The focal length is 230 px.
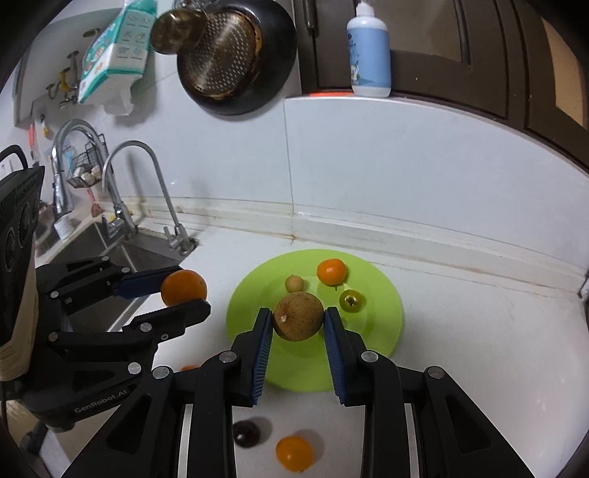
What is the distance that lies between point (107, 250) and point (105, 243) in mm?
53

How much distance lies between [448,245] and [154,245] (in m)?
0.615

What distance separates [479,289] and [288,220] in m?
0.357

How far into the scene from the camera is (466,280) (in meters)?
0.298

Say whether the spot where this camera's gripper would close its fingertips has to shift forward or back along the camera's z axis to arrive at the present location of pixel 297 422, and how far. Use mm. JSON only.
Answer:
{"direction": "forward", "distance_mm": 48}

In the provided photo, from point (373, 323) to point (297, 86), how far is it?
372mm

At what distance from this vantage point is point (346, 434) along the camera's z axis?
16.2 cm

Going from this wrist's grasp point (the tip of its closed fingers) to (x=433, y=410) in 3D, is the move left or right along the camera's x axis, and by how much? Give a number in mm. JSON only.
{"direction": "right", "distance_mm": 40}

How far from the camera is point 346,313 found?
27.4 centimetres

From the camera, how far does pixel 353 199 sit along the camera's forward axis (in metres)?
0.347

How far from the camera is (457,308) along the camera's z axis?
260 millimetres

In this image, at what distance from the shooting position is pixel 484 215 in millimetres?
264

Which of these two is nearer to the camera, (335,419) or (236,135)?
(335,419)

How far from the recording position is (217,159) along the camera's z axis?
0.391 meters

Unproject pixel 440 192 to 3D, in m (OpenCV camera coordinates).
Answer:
(0.211, -0.089, 0.281)

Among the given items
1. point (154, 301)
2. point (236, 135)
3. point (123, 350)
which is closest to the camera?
point (123, 350)

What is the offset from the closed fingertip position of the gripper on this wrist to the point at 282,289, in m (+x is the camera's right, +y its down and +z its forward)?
(-0.022, 0.016, 0.186)

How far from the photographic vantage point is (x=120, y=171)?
0.534m

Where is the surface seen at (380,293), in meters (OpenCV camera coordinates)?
(0.109, 0.054, 0.280)

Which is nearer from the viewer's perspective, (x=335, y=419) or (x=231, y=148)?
(x=335, y=419)

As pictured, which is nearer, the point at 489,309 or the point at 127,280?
the point at 127,280

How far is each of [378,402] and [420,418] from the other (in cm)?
2.1

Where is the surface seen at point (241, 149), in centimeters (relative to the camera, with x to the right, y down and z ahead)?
(-9.8, -18.1, 36.0)

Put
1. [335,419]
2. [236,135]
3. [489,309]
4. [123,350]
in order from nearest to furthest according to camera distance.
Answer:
1. [123,350]
2. [335,419]
3. [489,309]
4. [236,135]

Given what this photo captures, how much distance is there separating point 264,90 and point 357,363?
1.106 ft

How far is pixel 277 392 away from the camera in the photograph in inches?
8.08

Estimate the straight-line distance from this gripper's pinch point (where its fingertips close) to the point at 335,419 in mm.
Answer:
141
